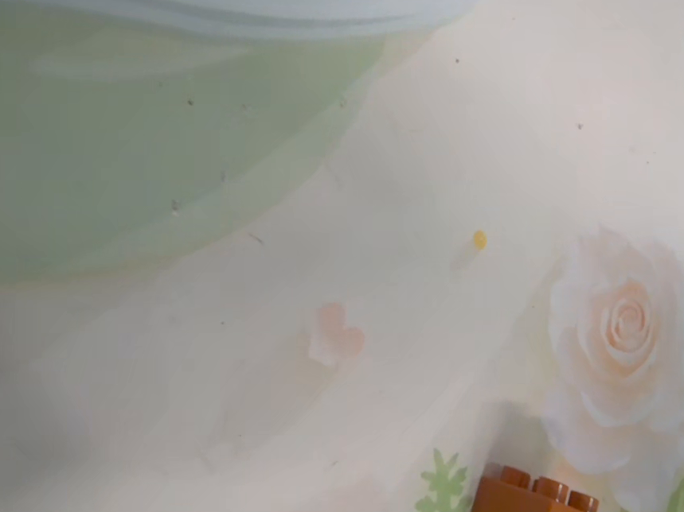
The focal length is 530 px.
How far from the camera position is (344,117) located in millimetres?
161

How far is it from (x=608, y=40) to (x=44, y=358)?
225 millimetres

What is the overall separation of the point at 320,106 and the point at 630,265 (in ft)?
0.475

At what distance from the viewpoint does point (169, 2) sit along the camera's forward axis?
143 millimetres

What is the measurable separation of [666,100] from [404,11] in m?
0.143

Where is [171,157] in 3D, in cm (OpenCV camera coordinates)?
(-3.9, -2.1, 13.9)

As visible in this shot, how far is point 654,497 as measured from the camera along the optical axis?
0.680 ft

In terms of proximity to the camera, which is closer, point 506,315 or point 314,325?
point 314,325

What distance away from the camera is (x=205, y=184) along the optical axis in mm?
142

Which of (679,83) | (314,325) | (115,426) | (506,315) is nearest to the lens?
(115,426)

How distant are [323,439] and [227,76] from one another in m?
0.092

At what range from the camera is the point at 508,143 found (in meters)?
0.188

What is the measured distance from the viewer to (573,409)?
0.190 metres

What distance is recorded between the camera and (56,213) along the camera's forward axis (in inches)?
5.05

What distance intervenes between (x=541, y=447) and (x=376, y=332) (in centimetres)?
7.9

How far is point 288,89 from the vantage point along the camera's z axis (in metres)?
0.154

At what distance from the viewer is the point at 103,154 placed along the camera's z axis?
133 millimetres

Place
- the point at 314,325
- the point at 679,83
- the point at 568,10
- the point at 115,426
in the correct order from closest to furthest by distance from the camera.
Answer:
the point at 115,426, the point at 314,325, the point at 568,10, the point at 679,83

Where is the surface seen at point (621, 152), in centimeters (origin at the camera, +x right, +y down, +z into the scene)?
(11.9, -4.2, 21.6)

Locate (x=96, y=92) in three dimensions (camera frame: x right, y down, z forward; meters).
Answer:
(-0.053, -0.033, 0.135)

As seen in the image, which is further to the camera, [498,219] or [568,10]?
[568,10]

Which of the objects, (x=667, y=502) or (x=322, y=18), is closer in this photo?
(x=322, y=18)

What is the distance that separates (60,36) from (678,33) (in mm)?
253
